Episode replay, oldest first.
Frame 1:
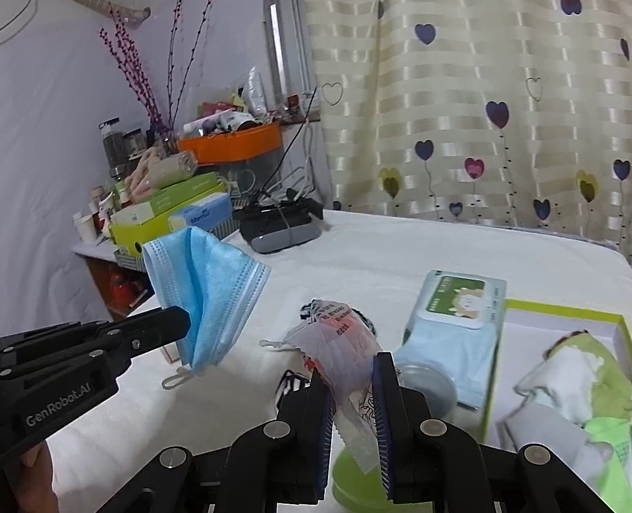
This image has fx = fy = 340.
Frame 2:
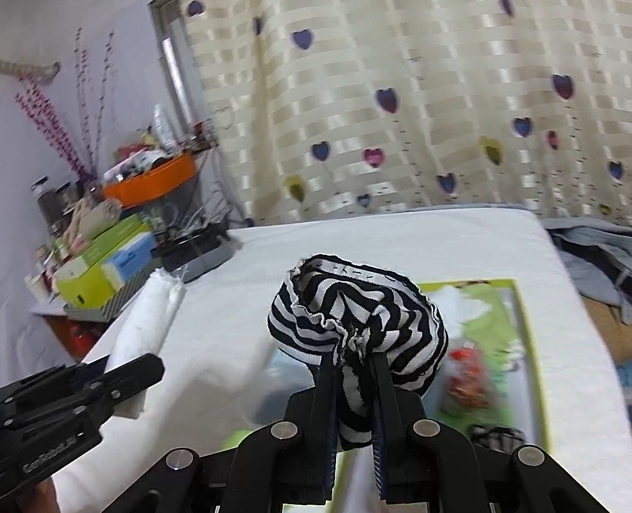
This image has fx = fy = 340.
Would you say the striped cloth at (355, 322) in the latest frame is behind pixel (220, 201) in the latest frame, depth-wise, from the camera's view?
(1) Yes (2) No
2
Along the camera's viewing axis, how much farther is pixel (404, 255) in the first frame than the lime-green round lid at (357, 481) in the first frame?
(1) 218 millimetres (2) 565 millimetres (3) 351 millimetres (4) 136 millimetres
3
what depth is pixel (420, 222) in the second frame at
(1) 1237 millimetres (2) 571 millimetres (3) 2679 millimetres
2
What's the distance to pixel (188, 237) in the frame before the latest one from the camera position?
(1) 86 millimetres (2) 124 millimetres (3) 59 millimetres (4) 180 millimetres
4
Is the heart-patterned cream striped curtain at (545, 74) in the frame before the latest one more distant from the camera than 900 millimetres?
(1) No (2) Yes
1
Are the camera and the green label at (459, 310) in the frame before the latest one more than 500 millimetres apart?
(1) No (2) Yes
1
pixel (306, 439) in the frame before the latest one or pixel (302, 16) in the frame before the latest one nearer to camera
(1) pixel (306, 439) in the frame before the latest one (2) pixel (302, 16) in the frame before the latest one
1
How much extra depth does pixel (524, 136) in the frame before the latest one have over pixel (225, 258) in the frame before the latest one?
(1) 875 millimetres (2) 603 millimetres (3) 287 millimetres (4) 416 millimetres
4
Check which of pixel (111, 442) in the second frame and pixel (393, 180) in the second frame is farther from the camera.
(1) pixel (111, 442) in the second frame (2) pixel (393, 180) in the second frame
2
